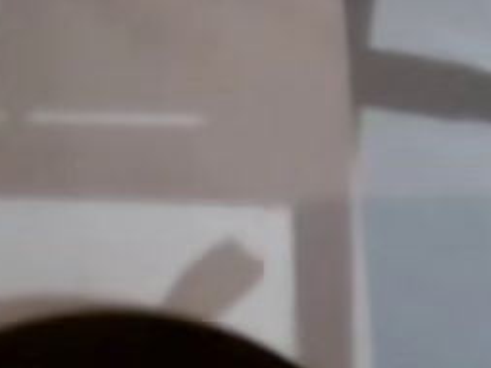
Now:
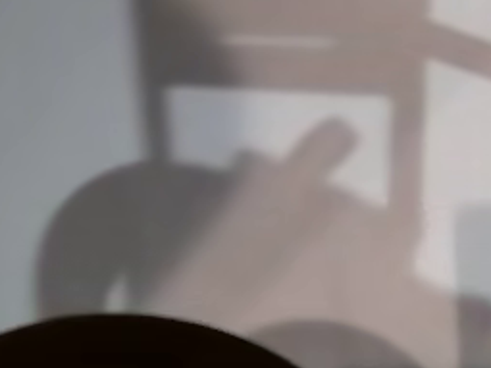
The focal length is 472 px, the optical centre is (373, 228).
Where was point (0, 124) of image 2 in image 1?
out of view
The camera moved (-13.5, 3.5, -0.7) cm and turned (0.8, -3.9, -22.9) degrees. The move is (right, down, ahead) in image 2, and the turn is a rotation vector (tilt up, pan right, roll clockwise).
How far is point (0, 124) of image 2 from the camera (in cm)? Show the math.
Match in image 1: out of view, so can't triangulate
Depth by eye ≈ 15.2 cm
